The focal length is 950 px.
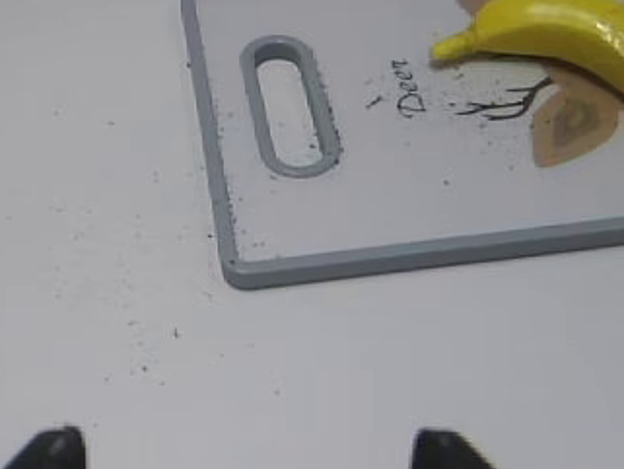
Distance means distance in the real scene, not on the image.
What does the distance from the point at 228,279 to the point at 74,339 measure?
0.242ft

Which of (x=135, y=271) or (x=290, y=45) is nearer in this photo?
(x=135, y=271)

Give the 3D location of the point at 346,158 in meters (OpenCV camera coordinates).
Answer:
(0.017, -0.038, 0.477)

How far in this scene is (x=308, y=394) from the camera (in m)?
0.394

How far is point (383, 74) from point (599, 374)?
0.655 feet

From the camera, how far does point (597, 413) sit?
0.394m

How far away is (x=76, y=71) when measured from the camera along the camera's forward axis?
0.526 m

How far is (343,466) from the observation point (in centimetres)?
37.4

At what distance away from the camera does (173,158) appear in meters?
0.482

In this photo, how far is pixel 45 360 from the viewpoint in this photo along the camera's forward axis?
1.314 feet

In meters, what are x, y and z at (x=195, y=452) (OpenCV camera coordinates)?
(-0.046, 0.087, 0.375)

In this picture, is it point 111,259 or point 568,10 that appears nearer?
point 111,259

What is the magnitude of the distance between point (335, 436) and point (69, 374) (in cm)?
11.5

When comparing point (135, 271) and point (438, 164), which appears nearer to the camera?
point (135, 271)

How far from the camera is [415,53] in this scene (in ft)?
1.746

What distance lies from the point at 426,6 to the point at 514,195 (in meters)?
0.150

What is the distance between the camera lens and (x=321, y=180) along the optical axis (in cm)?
46.8

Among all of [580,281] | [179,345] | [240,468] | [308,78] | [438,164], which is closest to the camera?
[240,468]

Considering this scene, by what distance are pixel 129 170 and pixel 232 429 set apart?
157 millimetres

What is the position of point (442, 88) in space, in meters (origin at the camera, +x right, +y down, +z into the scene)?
(0.068, -0.077, 0.513)

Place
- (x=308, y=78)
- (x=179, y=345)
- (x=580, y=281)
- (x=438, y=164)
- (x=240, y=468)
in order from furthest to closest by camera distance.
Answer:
(x=308, y=78) > (x=438, y=164) > (x=580, y=281) > (x=179, y=345) > (x=240, y=468)

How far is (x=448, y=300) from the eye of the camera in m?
0.428

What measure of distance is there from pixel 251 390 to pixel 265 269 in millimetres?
60
